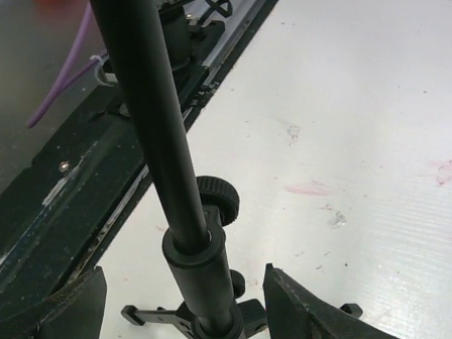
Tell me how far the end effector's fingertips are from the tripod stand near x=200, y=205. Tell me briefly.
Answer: The distance from the fingertips to the tripod stand near x=200, y=205 is 0.048 meters.
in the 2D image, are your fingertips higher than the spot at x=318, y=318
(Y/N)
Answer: Y.
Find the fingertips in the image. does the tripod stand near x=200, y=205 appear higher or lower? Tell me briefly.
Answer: The tripod stand near x=200, y=205 is higher in the image.
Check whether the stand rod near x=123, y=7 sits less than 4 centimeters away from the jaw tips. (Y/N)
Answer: N
